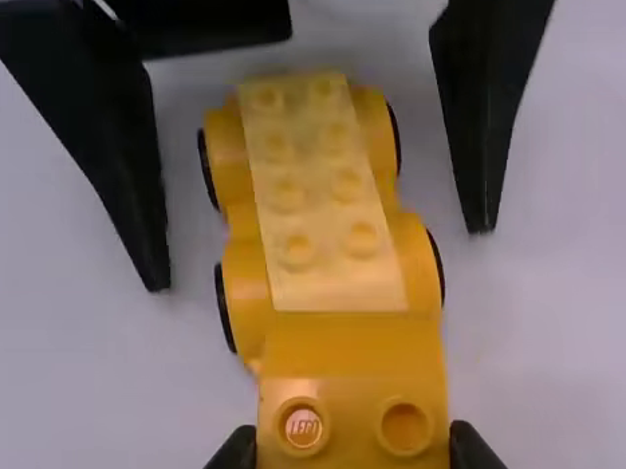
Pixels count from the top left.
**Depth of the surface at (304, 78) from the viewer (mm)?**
157 mm.

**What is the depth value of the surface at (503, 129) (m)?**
0.141 m.

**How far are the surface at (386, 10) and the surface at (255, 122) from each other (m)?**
0.110 m.

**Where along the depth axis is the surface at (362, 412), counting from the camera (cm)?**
8.4 cm.

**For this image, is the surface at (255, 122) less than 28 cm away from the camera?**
Yes.

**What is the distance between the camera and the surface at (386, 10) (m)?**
0.227 m.

